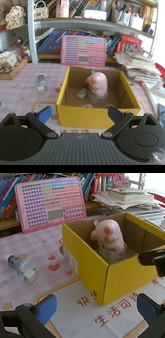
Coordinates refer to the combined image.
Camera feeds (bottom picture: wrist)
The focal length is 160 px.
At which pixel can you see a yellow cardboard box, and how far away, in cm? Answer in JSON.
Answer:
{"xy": [118, 279], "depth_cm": 32.1}

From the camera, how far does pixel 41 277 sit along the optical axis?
0.432 m

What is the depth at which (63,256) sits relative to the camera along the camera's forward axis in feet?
1.689

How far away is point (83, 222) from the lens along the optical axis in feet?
1.531

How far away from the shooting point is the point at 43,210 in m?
0.670

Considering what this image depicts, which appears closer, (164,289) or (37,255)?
(164,289)

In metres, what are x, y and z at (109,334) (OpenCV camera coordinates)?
(0.053, 0.160, 0.291)

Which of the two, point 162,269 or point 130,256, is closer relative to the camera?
point 162,269

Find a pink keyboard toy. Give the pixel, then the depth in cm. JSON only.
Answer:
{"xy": [50, 203], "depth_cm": 68.2}

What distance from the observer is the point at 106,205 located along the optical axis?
751 millimetres

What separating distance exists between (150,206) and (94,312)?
634 mm

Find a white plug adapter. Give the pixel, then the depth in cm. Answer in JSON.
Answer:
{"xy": [30, 276], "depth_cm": 39.8}

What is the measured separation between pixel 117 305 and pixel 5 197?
0.635m

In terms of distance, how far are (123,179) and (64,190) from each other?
42.7 cm

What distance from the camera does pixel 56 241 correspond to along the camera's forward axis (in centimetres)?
59.6

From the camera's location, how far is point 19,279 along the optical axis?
422mm

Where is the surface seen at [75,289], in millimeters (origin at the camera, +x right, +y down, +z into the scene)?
(-18, 87, 395)

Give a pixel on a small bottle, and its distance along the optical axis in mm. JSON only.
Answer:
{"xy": [15, 261], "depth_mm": 438}

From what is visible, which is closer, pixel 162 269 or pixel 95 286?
pixel 162 269

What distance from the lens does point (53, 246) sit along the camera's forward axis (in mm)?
564

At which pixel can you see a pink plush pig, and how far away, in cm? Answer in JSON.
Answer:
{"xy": [109, 236], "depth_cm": 43.9}

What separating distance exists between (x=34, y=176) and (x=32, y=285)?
20.43 inches
